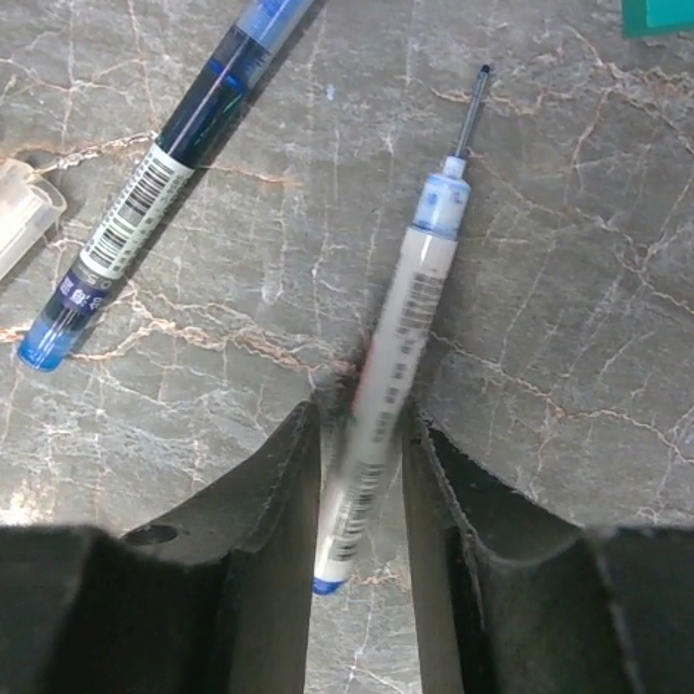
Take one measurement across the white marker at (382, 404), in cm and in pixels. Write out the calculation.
True size ≈ 12.9 cm
Edge pixels: (322, 594), (490, 70)
Apparent size = sqrt((490 - 322)^2 + (594 - 70)^2) = 550 px
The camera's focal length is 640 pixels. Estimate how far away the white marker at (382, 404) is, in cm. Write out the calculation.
Depth = focal length * true size / apparent size = 640 * 12.9 / 550 = 15.0 cm
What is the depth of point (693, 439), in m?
0.154
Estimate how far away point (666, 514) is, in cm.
16.0
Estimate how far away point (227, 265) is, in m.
0.143
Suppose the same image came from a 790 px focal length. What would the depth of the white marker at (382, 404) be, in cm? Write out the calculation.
Depth = focal length * true size / apparent size = 790 * 12.9 / 550 = 18.5 cm
